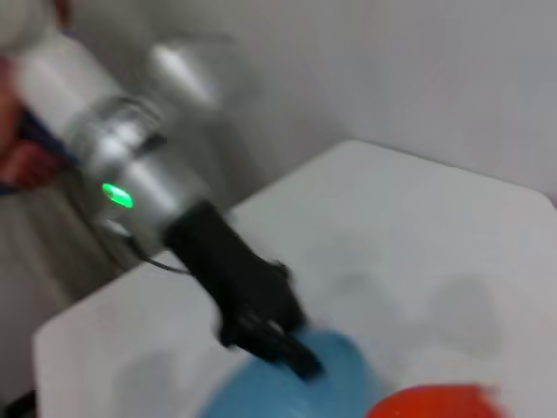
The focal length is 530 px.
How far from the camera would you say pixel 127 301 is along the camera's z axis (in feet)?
2.32

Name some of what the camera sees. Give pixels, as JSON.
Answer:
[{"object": "blue bowl", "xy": [278, 393]}, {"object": "orange", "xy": [435, 405]}]

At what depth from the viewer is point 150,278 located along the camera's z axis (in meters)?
0.74

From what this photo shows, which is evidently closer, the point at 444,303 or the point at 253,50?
the point at 444,303

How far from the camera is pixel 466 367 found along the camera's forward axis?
1.384 ft

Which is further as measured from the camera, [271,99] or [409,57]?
[271,99]

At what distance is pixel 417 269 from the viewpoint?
1.782ft

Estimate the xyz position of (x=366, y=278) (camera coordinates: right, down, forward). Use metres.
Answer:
(0.088, 0.072, 0.561)

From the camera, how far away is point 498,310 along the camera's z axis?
0.46 meters

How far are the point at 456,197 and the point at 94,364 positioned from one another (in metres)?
0.47

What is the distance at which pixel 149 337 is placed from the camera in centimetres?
61.9

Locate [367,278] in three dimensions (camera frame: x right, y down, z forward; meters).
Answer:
(0.089, 0.072, 0.561)

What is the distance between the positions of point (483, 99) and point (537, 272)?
0.20 metres

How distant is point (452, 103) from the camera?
2.050 ft

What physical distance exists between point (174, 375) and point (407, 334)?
0.24 meters

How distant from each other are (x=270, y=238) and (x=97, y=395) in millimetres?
280

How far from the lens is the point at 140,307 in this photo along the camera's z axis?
0.68m
